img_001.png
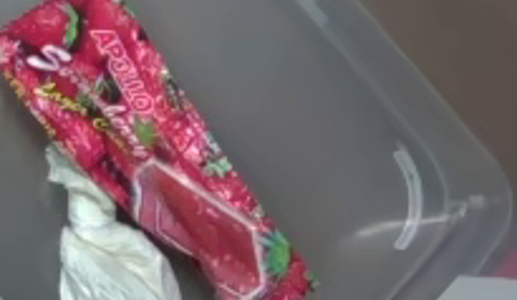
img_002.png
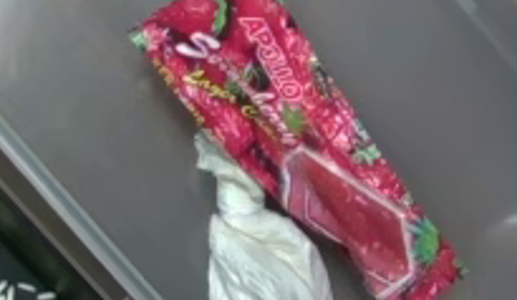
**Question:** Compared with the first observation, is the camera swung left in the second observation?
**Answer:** yes

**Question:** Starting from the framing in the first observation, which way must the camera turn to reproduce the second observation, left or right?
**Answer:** left

